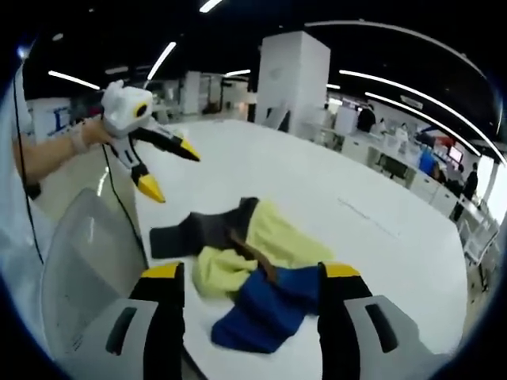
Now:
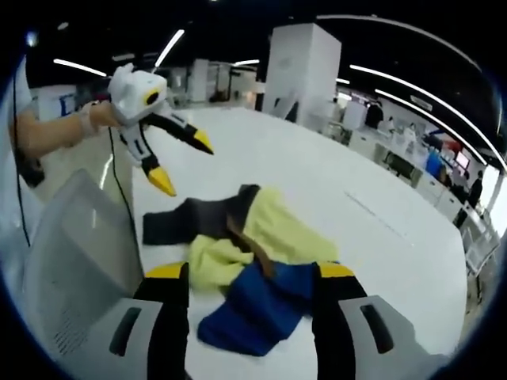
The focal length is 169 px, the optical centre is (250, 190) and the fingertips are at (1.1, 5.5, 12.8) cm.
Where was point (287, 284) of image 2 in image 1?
[292, 287]
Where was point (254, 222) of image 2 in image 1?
[255, 232]
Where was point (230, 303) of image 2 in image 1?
[239, 307]
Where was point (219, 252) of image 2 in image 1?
[226, 262]
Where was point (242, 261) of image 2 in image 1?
[247, 268]
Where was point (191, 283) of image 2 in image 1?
[201, 291]
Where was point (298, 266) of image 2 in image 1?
[299, 269]
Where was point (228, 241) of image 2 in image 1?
[232, 250]
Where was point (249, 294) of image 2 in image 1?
[257, 297]
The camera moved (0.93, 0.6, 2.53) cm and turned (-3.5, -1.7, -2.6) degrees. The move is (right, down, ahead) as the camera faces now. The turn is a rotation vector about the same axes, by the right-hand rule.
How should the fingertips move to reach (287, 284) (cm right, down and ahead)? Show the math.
Same point in image 1: (292, 287)
Lens distortion: too large to triangulate
Depth ≈ 20.4 cm
Right of the camera ≈ 5.2 cm
Down from the camera ≈ 13.1 cm
Offset = (right, down, depth) - fingertips = (5.2, 13.1, 20.4) - (1.1, 5.5, 12.8) = (4.1, 7.6, 7.6) cm
If I closed now, would that point be between the fingertips? no
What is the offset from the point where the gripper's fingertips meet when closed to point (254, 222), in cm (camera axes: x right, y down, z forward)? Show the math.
Same point in image 1: (255, 232)
Lens distortion: small
With the camera's turn undone = (255, 232) rotated by (3.5, 1.7, 2.6) degrees = (258, 222)
Shift in x = 258 - 254 = 4 px, too small to triangulate
Depth ≈ 31.9 cm
Right of the camera = (x - centre x) * depth / focal length = (254 - 250) * 31.9 / 169 = 0.8 cm
Down from the camera = (y - centre y) * depth / focal length = (222 - 190) * 31.9 / 169 = 6.0 cm
Offset = (right, down, depth) - fingertips = (0.8, 6.0, 31.9) - (1.1, 5.5, 12.8) = (-0.3, 0.5, 19.1) cm
If I closed now, would that point be between the fingertips? no
